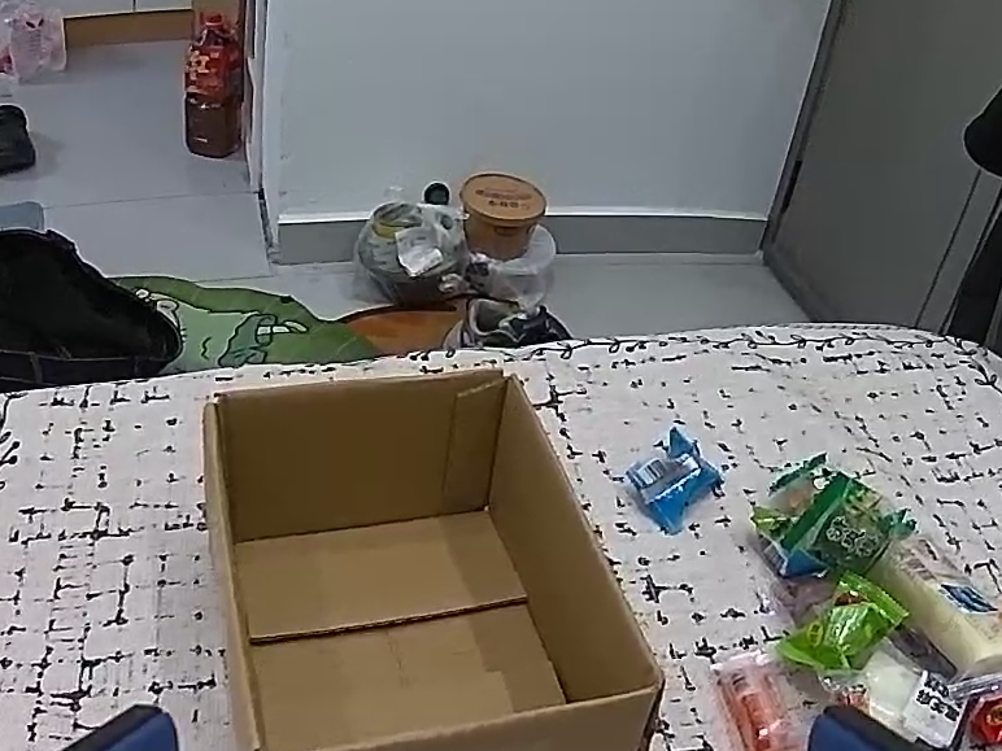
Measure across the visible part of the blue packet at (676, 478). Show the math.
Real size ~ 4.7 cm
Edge pixels: (644, 508), (702, 454)
Size in pixels = sqrt((702 - 644)**2 + (508 - 454)**2) = 79 px
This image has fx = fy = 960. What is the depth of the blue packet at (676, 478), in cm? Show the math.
Depth = focal length * real size / size in pixels = 960 * 4.7 / 79 = 57.1 cm
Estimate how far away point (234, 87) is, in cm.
170.0
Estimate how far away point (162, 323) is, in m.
1.253
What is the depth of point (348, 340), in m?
1.408
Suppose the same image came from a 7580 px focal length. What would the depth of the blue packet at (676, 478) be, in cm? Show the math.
Depth = focal length * real size / size in pixels = 7580 * 4.7 / 79 = 451.0 cm
